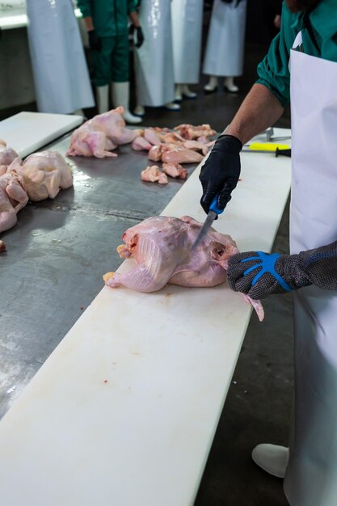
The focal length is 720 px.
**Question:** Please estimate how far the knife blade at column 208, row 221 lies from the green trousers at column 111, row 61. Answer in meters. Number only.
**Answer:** 3.34

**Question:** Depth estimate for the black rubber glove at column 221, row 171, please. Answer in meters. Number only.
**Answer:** 1.81

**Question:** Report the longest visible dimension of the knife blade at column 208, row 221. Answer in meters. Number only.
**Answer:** 0.16

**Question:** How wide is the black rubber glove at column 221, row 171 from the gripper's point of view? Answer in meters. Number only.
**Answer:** 0.10

